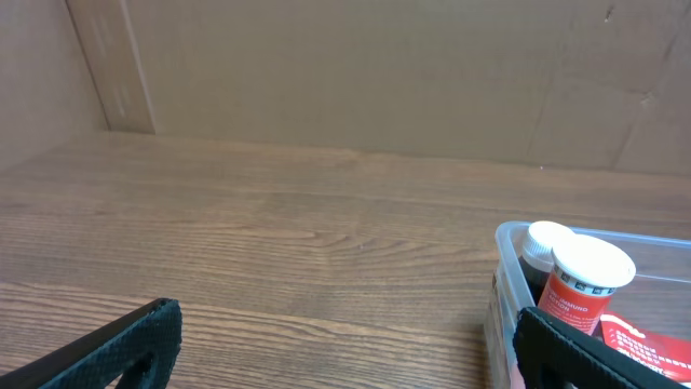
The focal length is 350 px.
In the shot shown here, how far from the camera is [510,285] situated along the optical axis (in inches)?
8.32

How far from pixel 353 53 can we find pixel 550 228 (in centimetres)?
41.0

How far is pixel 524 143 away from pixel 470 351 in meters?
0.417

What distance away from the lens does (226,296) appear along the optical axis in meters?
0.318

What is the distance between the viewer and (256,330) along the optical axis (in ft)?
0.945

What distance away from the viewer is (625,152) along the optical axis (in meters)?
0.571

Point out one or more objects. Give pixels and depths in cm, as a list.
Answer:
- bottles (577, 283): 16.0 cm
- brown cardboard wall (356, 75): 55.2 cm

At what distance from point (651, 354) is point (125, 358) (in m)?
0.313

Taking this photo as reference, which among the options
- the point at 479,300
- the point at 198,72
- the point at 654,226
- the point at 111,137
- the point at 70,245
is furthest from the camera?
the point at 111,137

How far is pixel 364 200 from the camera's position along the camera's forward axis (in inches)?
18.70

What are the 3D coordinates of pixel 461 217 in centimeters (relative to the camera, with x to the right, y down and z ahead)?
(14.6, 2.8, 44.7)

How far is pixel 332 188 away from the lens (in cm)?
49.8

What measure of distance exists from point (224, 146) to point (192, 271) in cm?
32.1

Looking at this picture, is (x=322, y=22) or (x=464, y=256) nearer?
(x=464, y=256)

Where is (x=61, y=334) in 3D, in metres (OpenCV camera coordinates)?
(-0.227, 0.110, 0.276)

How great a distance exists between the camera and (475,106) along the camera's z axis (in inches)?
21.97

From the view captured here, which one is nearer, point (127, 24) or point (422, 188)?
point (422, 188)

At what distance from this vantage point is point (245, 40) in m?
0.543
